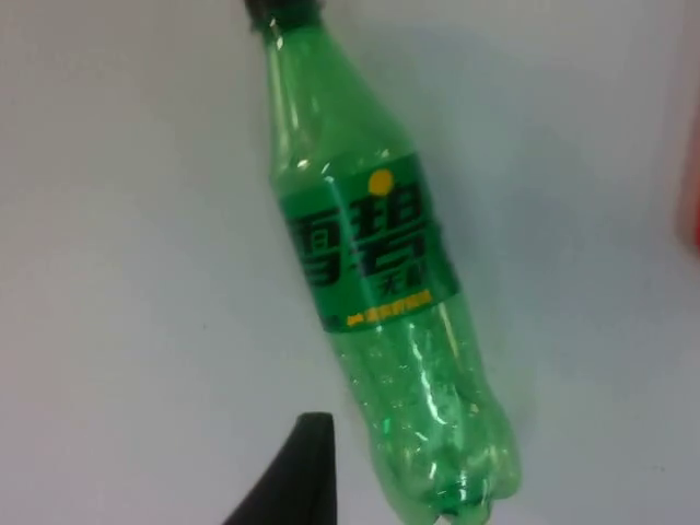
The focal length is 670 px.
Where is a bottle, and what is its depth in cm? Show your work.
Pixel: (346, 177)
Opposite edges: (308, 282), (440, 234)
Apparent size = √((440 − 308)² + (282 − 234)²) = 140 px
Actual size ≈ 5.7 cm
Depth = focal length × actual size / apparent size = 670 × 5.7 / 140 = 27.3 cm
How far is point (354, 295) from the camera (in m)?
0.26
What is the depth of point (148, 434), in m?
0.31
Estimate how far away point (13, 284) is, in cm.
29.5
